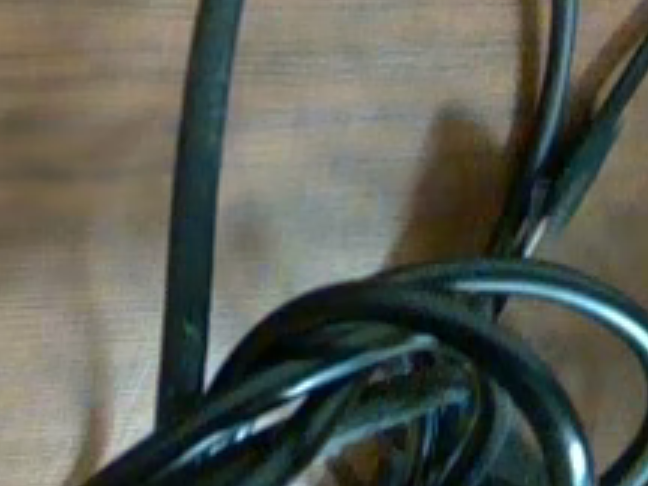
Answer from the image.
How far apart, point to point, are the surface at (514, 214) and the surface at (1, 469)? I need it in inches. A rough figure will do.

4 inches

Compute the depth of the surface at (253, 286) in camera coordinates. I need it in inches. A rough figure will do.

7 inches

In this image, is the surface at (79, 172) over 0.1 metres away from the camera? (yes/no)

Yes

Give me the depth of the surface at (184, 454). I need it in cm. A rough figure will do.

10 centimetres

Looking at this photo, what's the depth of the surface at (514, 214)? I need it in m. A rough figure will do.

0.18 metres

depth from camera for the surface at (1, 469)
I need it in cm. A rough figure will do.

16 centimetres

